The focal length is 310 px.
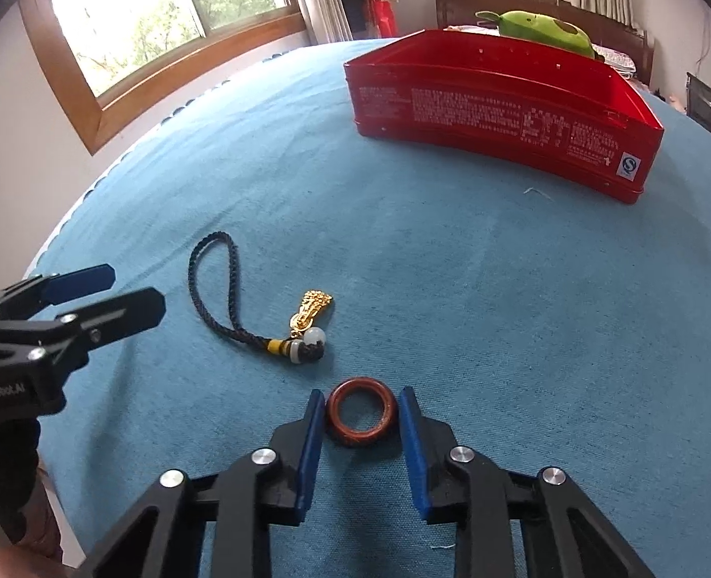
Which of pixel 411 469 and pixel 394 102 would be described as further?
pixel 394 102

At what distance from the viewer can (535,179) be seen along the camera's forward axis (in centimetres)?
18.3

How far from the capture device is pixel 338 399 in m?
0.121

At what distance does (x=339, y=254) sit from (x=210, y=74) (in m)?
1.596

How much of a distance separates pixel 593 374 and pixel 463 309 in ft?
0.233

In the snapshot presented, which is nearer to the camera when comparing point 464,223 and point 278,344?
point 278,344

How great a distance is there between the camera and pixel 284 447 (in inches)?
3.20

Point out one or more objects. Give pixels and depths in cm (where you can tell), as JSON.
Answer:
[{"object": "red tin box", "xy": [503, 109], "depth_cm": 17.0}, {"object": "brown-red ring", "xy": [361, 418]}, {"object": "green plush toy", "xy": [543, 26]}, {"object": "blue table cloth", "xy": [513, 302], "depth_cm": 13.5}]

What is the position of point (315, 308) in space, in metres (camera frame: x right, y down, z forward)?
(-0.020, 0.010, 0.152)

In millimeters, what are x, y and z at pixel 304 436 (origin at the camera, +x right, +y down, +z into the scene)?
(-16, 44, 86)

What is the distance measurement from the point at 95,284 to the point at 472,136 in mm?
289

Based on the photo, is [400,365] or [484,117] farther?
[484,117]

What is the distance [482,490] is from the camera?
58 mm

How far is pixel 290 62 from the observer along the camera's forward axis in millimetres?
549

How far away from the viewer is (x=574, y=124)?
14.6 cm

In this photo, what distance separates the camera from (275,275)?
0.570ft

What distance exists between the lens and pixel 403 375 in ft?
0.417

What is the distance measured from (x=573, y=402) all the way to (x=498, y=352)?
4.3 centimetres
